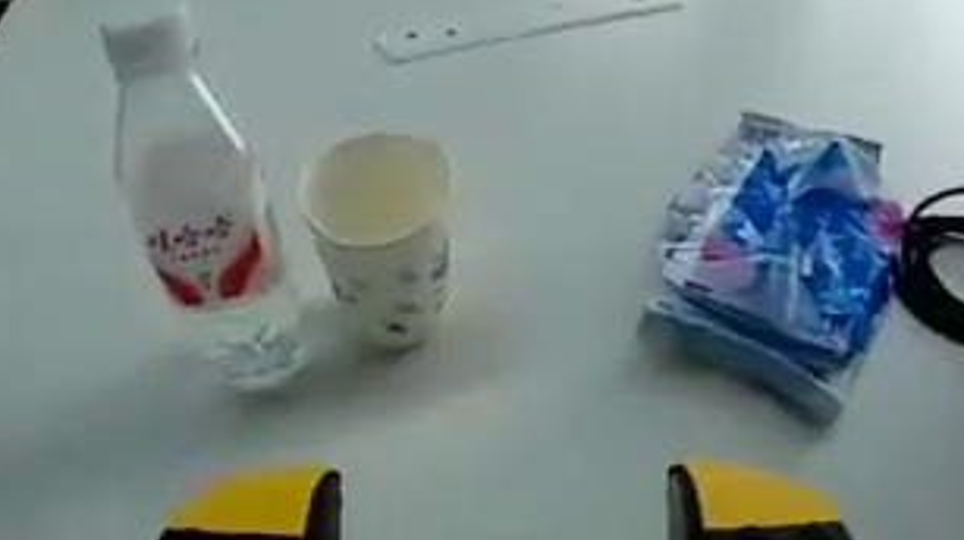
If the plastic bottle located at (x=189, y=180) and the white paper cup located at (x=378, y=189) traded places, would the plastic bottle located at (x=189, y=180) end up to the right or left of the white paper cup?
Right.
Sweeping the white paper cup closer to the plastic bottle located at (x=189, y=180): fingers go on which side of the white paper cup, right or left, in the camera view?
Right.
